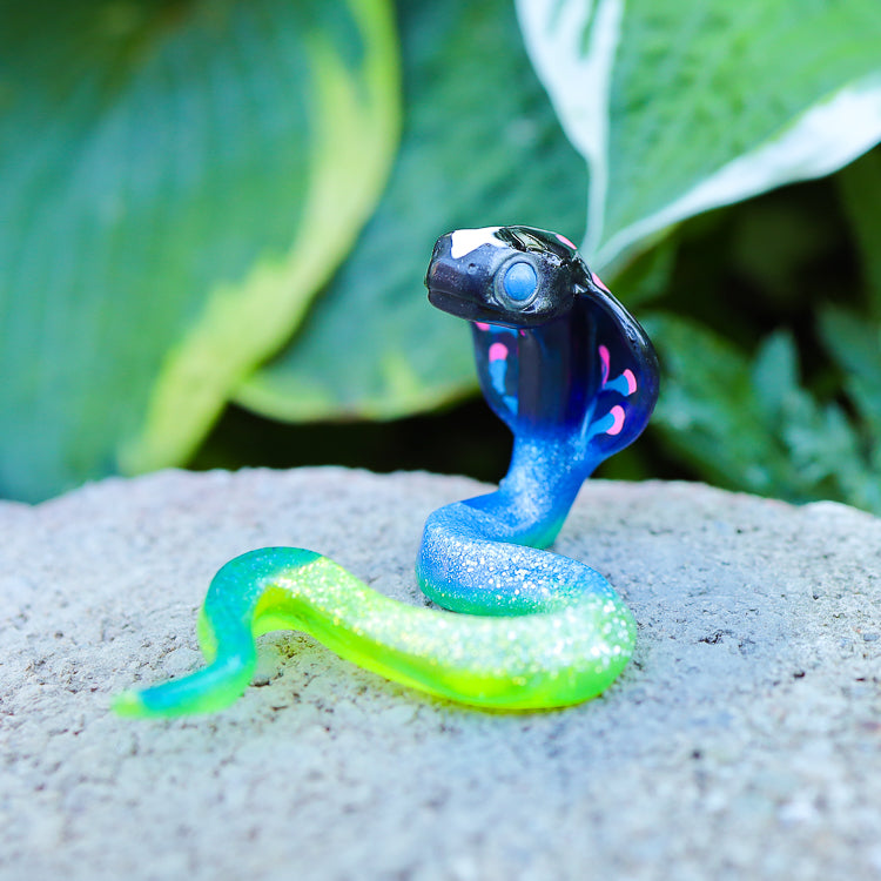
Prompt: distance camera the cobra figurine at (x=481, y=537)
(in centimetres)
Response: 16.6 centimetres, roughly.

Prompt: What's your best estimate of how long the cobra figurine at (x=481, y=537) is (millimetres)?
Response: It comes to about 60 millimetres.

